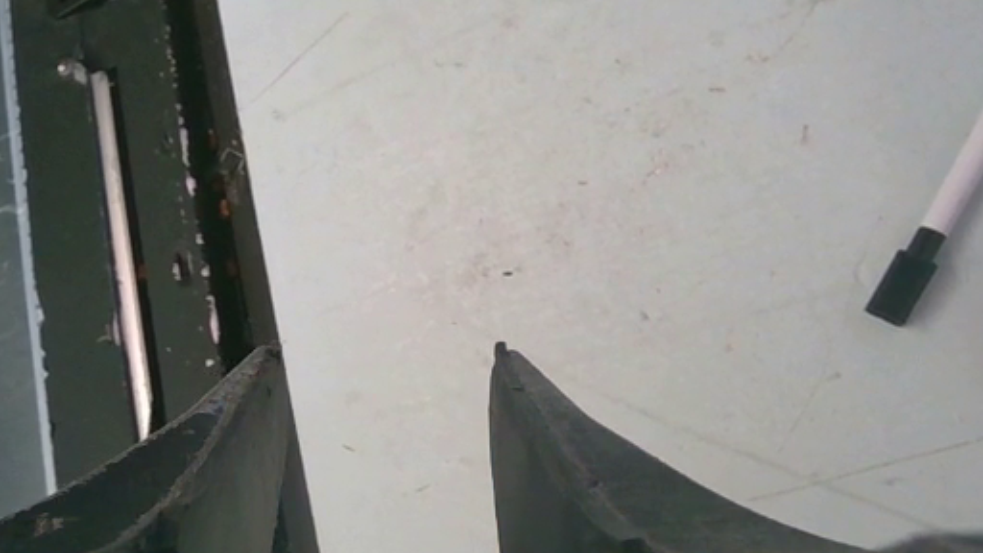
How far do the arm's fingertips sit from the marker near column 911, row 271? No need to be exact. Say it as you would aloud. Twenty-two centimetres
